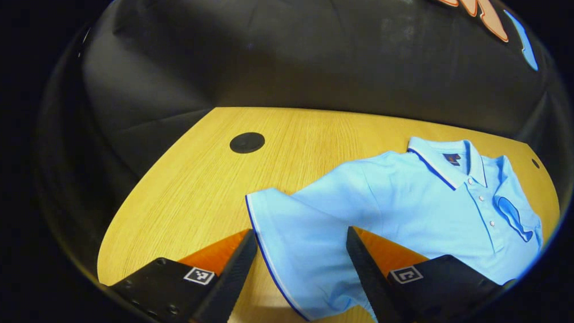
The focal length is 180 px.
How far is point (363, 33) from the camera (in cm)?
22.4
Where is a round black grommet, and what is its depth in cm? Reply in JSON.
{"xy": [247, 142], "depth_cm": 24.2}
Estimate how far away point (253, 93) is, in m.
0.328
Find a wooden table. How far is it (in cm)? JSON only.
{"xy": [195, 185], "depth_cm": 17.3}
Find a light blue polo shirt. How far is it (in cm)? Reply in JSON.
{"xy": [406, 202], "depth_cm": 16.2}
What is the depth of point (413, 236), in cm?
12.9
